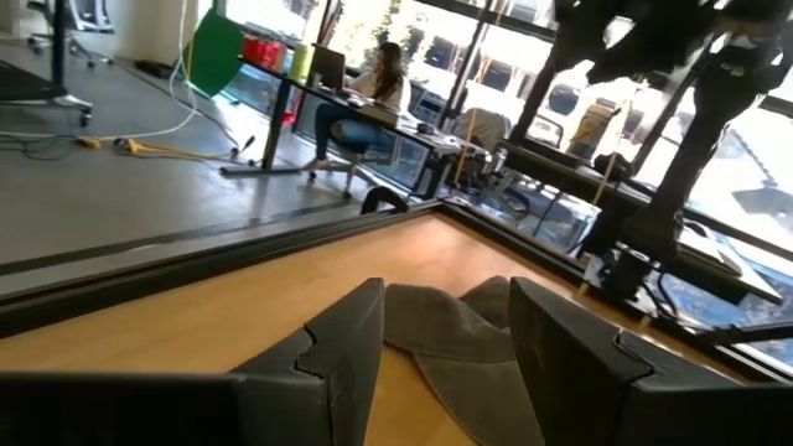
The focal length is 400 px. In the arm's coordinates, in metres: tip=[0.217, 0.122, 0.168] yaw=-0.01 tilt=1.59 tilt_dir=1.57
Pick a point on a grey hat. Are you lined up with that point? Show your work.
Grey hat: pixel (452, 328)
Spot straight below the gripper: below the picture
Gap right in the picture ~ 0.097 m
Gap up in the picture ~ 0.235 m
Picture right, in the arm's axes = (cos(yaw), sin(yaw)) = (cos(-0.01), sin(-0.01)) = (1.000, -0.010)
Picture up, in the arm's axes = (-sin(yaw), cos(yaw)) = (0.010, 1.000)
Move = gap right * picture right + gap up * picture up = 0.097 * (1.000, -0.010) + 0.235 * (0.010, 1.000) = (0.099, 0.234) m
Target = tip + move = (0.217, 0.122) + (0.099, 0.234) = (0.316, 0.356) m
Distance to move = sqrt(0.099**2 + 0.234**2) = 0.254 m
Lined up (within 0.02 m)? 0.254 >= 0.02, so no
